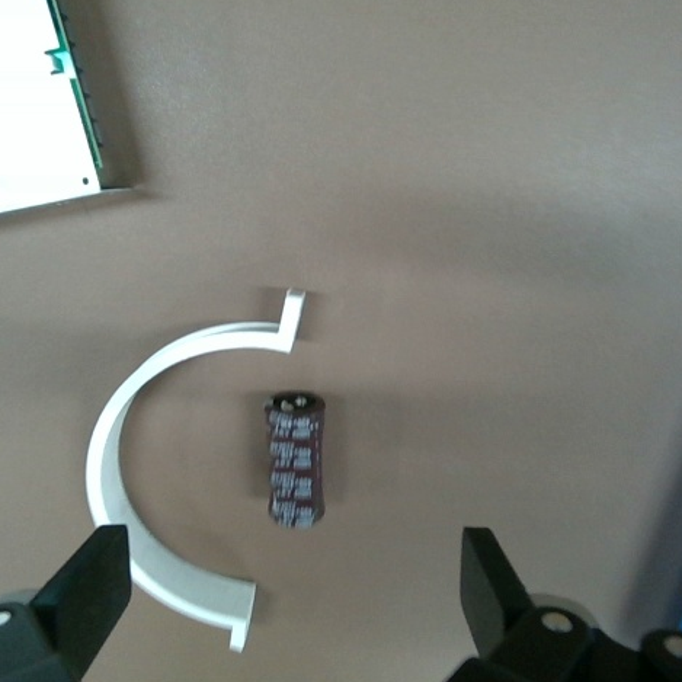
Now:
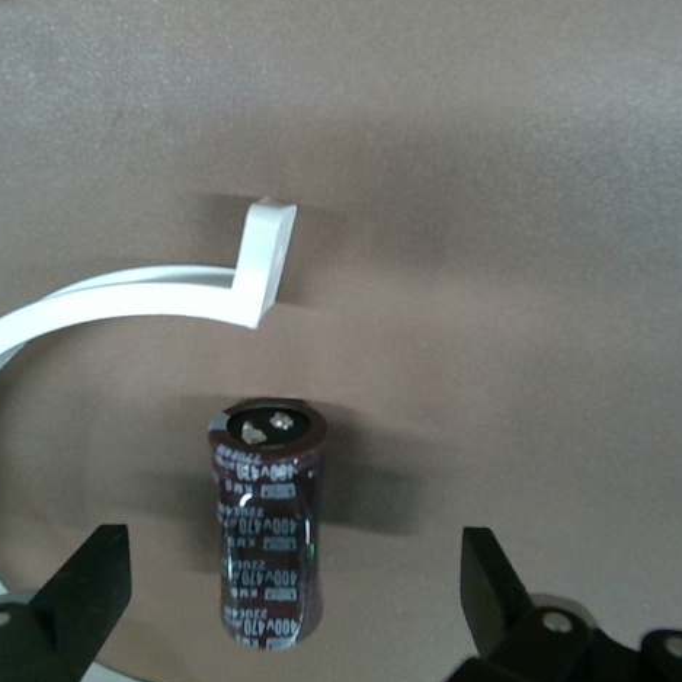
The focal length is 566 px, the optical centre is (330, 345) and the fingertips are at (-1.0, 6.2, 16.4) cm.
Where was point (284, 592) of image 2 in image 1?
[305, 490]
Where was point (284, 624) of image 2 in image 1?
[305, 510]
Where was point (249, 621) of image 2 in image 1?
[286, 509]
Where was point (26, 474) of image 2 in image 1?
[156, 439]
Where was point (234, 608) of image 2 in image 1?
[278, 502]
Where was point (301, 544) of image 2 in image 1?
[313, 462]
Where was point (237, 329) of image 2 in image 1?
[280, 353]
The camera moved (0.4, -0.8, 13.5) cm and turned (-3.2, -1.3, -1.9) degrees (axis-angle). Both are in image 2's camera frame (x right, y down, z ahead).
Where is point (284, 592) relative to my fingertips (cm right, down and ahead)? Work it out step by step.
In image 1: (305, 490)
Lens distortion: small
Without the rotation = (305, 490) rotated by (3.2, 1.3, 1.9) degrees = (314, 456)
Disparity in y = 456 - 592 = -136 px
Pixels from centre = 456 - 345 = 111 px
Depth = (focal length * move down - pixels from centre * move ahead) / disparity = (566 * (-0.8) - 111 * 13.5) / (-136) = (-452.8 - 1498.5) / (-136) = -1951.3 / (-136) = 14.3 cm
Right of the camera = (x - centre x) * depth / focal length = (284 - 330) * 14.3 / 566 = -1.2 cm
Down from the camera = (y - centre y) * depth / focal length = (592 - 345) * 14.3 / 566 = 6.2 cm
Offset = (right, down, depth) - fingertips = (-1.2, 6.2, 14.3) - (-1.0, 6.2, 16.4) = (-0.2, 0.0, -2.1) cm
Between the fingers? yes
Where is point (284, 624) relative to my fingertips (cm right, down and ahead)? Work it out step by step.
In image 1: (305, 510)
Lens distortion: small
Without the rotation = (305, 510) rotated by (3.2, 1.3, 1.9) degrees = (313, 475)
Disparity in y = 475 - 624 = -149 px
Pixels from centre = 475 - 345 = 130 px
Depth = (focal length * move down - pixels from centre * move ahead) / disparity = (566 * (-0.8) - 130 * 13.5) / (-149) = (-452.8 - 1755) / (-149) = -2207.8 / (-149) = 14.8 cm
Right of the camera = (x - centre x) * depth / focal length = (284 - 330) * 14.8 / 566 = -1.2 cm
Down from the camera = (y - centre y) * depth / focal length = (624 - 345) * 14.8 / 566 = 7.3 cm
Offset = (right, down, depth) - fingertips = (-1.2, 7.3, 14.8) - (-1.0, 6.2, 16.4) = (-0.2, 1.1, -1.6) cm
Between the fingers? maybe
